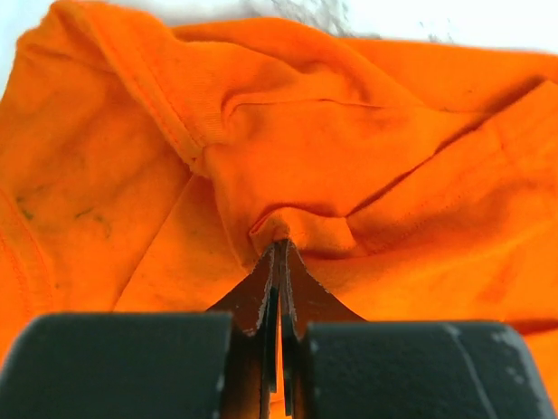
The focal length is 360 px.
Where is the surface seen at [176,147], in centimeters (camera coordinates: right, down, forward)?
(-3.8, -2.3, 13.2)

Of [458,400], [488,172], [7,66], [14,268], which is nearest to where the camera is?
[458,400]

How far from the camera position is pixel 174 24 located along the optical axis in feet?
0.390

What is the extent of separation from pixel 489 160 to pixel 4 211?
203 mm

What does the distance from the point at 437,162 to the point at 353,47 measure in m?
0.063

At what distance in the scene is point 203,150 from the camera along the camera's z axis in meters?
0.135

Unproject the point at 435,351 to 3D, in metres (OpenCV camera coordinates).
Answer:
(0.014, 0.013, 0.032)

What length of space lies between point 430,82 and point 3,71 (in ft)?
0.507

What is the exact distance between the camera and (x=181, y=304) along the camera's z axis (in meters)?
0.159

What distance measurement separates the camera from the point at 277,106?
5.28 inches

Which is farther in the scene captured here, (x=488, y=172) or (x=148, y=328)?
(x=488, y=172)

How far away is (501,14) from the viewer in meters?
0.141

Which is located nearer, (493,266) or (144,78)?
(144,78)

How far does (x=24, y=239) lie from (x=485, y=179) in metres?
0.199

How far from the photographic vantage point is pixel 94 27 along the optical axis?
109 mm

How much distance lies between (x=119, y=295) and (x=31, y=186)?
2.19 inches

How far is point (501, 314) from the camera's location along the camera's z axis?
0.195 metres

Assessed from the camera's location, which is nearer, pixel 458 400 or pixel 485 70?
pixel 458 400

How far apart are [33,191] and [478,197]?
18.9 centimetres

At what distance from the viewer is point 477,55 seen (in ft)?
0.471

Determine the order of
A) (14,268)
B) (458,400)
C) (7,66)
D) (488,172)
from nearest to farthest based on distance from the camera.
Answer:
1. (458,400)
2. (7,66)
3. (14,268)
4. (488,172)

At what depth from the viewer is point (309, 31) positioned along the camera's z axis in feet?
0.411

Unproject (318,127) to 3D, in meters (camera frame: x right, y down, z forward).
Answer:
(0.016, -0.033, 0.140)
